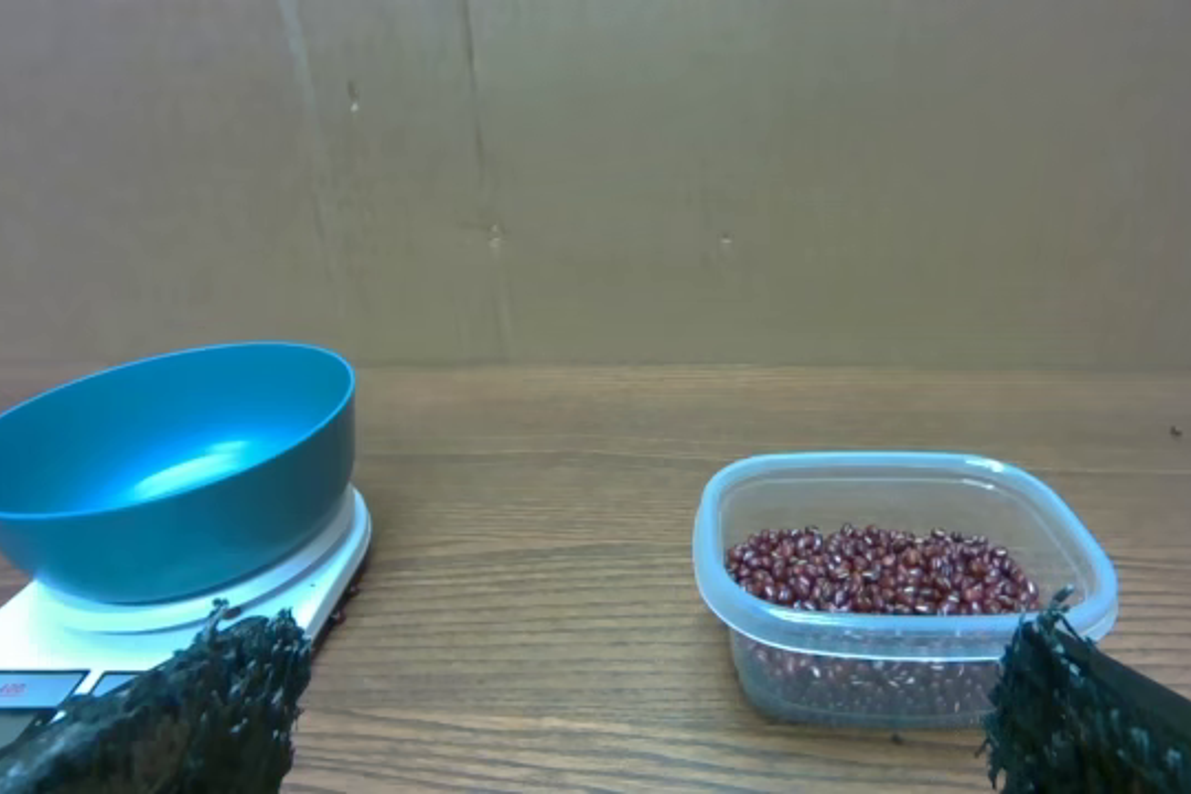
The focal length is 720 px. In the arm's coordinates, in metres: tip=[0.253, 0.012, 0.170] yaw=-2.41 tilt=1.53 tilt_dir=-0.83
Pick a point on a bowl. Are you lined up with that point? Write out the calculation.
Bowl: at (837, 669)
Spot straight below the gripper: below the image
Error right in the image ~ 0.062 m
Error up in the image ~ 0.118 m
Image right, in the arm's axes = (cos(yaw), sin(yaw)) = (cos(-2.41), sin(-2.41)) = (-0.744, -0.668)
Image up, in the arm's axes = (-sin(yaw), cos(yaw)) = (0.668, -0.744)
Move = error right * image right + error up * image up = 0.062 * (-0.744, -0.668) + 0.118 * (0.668, -0.744) = (0.033, -0.129) m
Goal = tip + move = (0.253, 0.012) + (0.033, -0.129) = (0.286, -0.117) m
Distance to move = sqrt(0.033**2 + (-0.129)**2) = 0.133 m
Lined up (within 0.02 m)? 0.133 >= 0.02, so no
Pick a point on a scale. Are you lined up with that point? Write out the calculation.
Scale: at (58, 647)
Spot straight below the gripper: below the image
Error right in the image ~ -0.270 m
Error up in the image ~ 0.158 m
Image right, in the arm's axes = (cos(yaw), sin(yaw)) = (cos(-2.41), sin(-2.41)) = (-0.744, -0.668)
Image up, in the arm's axes = (-sin(yaw), cos(yaw)) = (0.668, -0.744)
Move = error right * image right + error up * image up = -0.270 * (-0.744, -0.668) + 0.158 * (0.668, -0.744) = (0.306, 0.063) m
Goal = tip + move = (0.253, 0.012) + (0.306, 0.063) = (0.559, 0.075) m
Distance to move = sqrt(0.306**2 + 0.063**2) = 0.312 m
Lined up (within 0.02 m)? 0.312 >= 0.02, so no
